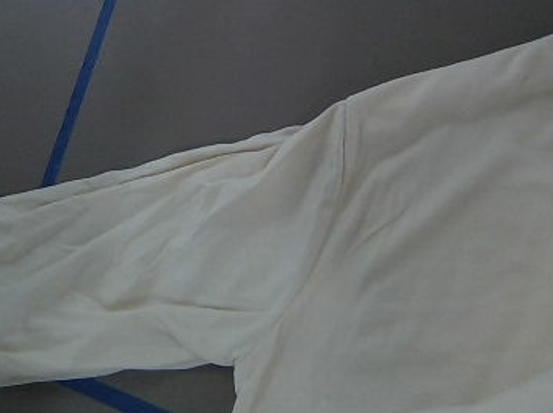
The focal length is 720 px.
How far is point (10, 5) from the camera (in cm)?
53.1
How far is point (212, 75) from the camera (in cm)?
44.5
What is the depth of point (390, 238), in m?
0.373
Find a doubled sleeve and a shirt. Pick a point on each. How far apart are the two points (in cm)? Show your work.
Doubled sleeve: at (166, 263), depth ≈ 41.9 cm
Shirt: at (505, 218), depth ≈ 35.4 cm
Difference in the image plane ≈ 17.8 cm
Depth difference = 41.9 - 35.4 = 6.5 cm
Straight-line distance = sqrt(difference in the image plane^2 + depth difference^2) = sqrt(17.8^2 + 6.5^2) = 18.9 cm
